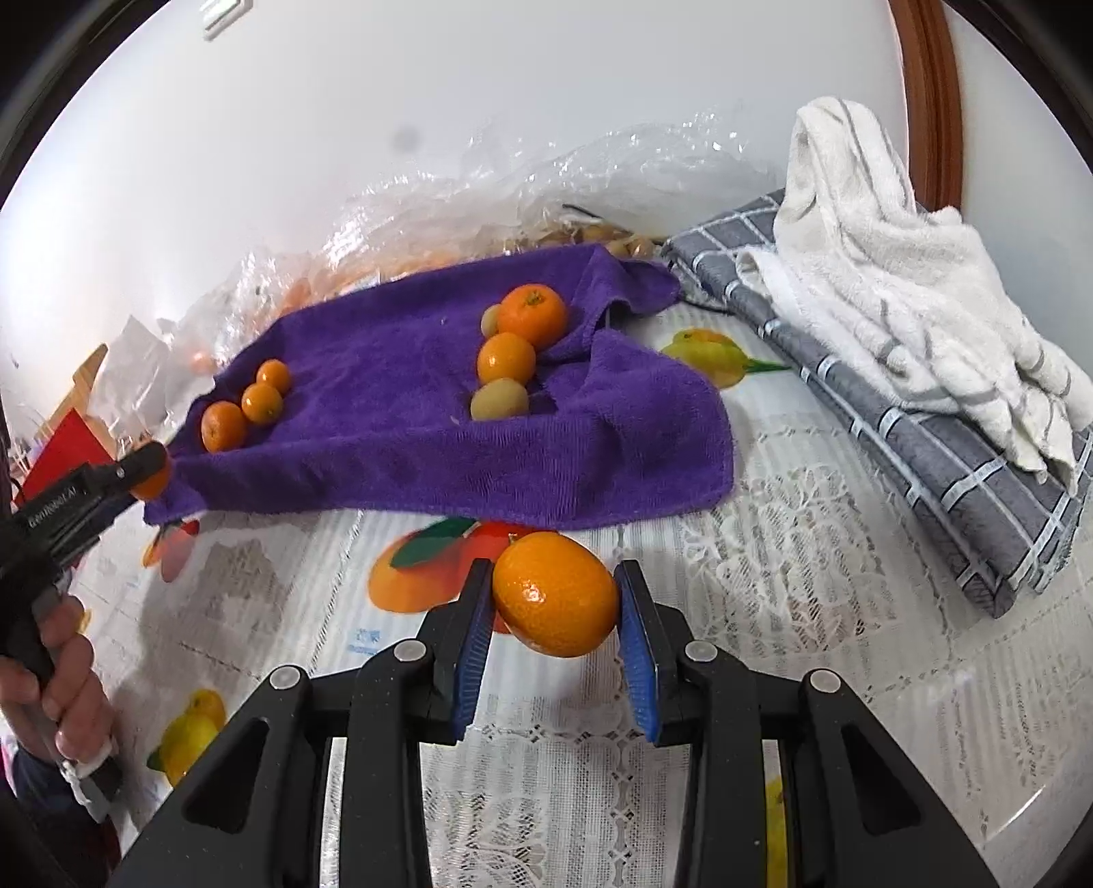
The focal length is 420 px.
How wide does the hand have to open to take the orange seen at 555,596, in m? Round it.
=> 0.03 m, roughly.
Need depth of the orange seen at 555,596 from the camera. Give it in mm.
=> Roughly 96 mm.
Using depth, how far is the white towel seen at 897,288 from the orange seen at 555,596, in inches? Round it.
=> They're about 8 in apart.
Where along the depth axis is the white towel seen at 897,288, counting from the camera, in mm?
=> Approximately 137 mm.
